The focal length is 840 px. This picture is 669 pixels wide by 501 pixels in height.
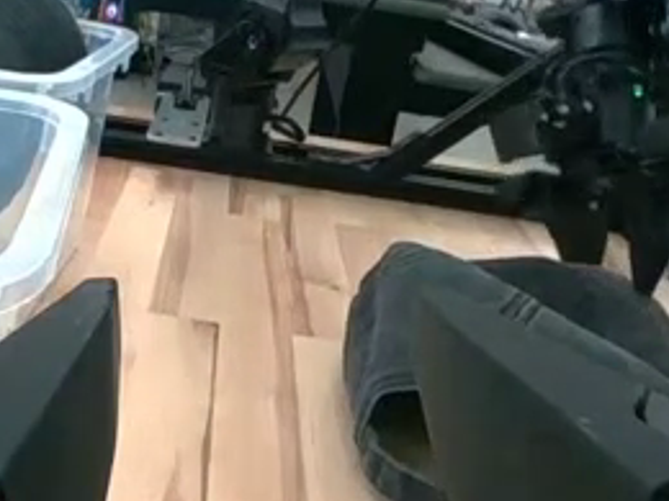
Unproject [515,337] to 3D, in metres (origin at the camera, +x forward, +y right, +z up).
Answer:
(0.095, 0.019, -0.009)

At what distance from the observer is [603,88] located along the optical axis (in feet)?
1.820

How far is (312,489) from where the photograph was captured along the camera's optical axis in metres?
0.403

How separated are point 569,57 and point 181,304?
0.996 feet

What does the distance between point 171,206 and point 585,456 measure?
61.6 centimetres

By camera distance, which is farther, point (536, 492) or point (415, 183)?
point (415, 183)

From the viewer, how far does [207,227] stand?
0.648 m

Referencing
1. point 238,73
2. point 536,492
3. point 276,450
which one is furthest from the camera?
point 238,73

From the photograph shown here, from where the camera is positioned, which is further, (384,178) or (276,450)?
(384,178)

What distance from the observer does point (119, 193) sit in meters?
0.671

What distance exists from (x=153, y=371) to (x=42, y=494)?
0.403 m

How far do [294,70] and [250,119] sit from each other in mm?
60

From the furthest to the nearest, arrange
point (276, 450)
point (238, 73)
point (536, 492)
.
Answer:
point (238, 73) → point (276, 450) → point (536, 492)

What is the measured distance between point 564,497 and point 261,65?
67.4 centimetres

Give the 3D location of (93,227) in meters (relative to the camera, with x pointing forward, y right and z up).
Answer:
(0.602, -0.179, 0.017)

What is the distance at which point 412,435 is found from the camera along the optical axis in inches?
17.06

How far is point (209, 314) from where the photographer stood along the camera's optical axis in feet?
1.728

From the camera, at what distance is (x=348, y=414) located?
1.516 ft

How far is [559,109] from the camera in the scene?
0.564 metres

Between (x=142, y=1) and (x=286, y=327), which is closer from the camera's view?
(x=286, y=327)

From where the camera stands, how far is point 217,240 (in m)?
0.631

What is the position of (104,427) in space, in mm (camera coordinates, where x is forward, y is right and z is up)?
(91, -25, -19)
